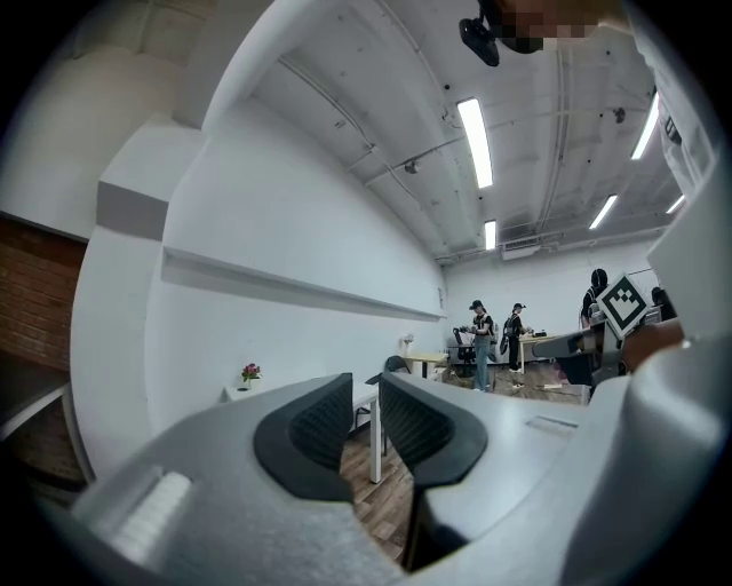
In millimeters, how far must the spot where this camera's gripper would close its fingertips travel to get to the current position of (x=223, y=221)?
1200

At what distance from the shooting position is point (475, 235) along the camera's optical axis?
3.79m

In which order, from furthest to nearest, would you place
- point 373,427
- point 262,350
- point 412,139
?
point 412,139 > point 262,350 > point 373,427

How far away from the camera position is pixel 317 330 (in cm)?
144.7

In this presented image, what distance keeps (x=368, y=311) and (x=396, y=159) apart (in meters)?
2.06

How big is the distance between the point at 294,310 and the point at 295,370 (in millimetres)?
468

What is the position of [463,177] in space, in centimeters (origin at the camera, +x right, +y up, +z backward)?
(157.6, 179.9, -227.9)

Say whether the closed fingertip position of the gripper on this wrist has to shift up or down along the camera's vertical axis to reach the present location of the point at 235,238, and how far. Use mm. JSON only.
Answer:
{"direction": "up", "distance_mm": 358}

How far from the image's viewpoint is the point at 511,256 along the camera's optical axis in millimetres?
3910

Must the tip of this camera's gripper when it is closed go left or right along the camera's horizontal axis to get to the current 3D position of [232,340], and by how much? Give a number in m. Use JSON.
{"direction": "left", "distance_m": 0.844}

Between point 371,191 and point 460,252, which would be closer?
point 371,191

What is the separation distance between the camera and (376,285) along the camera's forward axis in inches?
79.07

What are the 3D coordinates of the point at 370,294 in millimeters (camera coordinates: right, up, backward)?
(44, -57, -1871)

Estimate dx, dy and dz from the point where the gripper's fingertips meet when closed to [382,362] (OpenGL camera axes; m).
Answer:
(0.208, -0.895, -2.027)

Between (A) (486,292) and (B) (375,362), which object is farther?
(A) (486,292)

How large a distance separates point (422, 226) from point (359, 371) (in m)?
2.91

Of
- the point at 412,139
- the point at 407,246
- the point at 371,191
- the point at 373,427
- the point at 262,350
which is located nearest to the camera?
the point at 373,427

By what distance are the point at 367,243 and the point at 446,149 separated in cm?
173.4

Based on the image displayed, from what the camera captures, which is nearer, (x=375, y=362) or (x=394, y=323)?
(x=375, y=362)

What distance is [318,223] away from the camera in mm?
1434

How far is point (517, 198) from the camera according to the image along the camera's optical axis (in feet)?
8.40

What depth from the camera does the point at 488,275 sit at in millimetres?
4538

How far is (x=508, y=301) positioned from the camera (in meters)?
4.10

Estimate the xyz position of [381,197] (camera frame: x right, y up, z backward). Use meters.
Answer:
(0.244, 1.453, -2.527)

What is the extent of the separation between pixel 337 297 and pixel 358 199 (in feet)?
4.14

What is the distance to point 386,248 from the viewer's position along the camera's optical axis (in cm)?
235.7

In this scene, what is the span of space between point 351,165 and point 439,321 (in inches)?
165.10
